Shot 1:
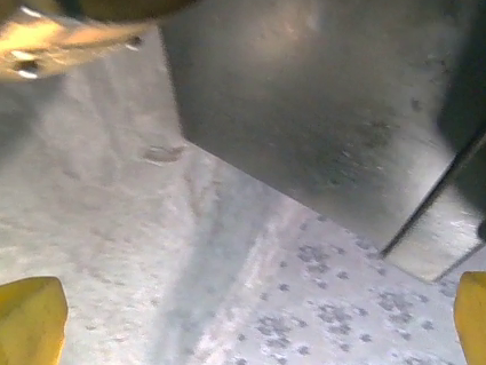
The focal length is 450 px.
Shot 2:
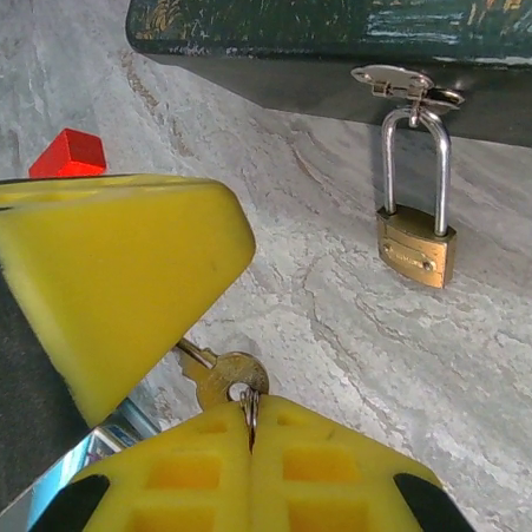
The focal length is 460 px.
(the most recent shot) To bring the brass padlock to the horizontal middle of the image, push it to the left.
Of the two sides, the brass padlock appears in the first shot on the left.
